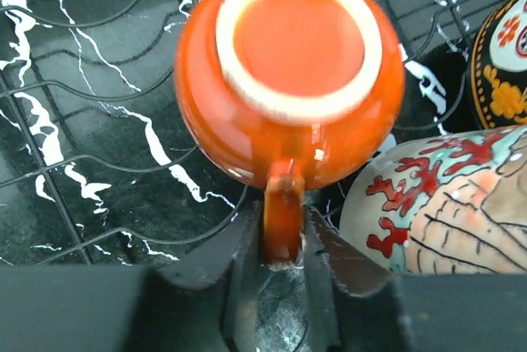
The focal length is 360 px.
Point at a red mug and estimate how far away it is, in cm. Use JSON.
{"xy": [290, 65], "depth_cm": 10.7}
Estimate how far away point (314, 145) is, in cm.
11.3
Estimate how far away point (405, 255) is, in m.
0.12
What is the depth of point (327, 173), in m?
0.12
